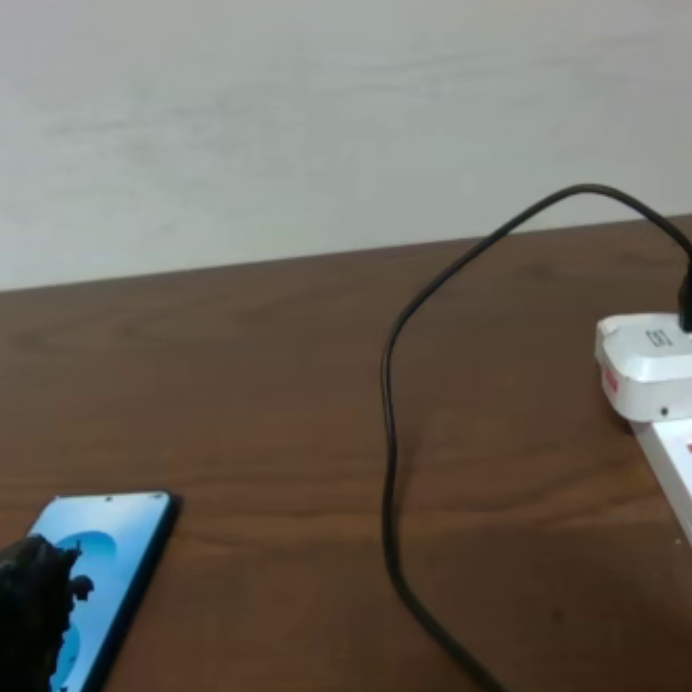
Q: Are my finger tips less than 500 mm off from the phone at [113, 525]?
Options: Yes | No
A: Yes
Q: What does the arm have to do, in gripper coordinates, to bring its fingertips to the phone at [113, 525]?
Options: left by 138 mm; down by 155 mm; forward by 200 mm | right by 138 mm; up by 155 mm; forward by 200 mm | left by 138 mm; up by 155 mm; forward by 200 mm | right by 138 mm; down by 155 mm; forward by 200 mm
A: left by 138 mm; down by 155 mm; forward by 200 mm
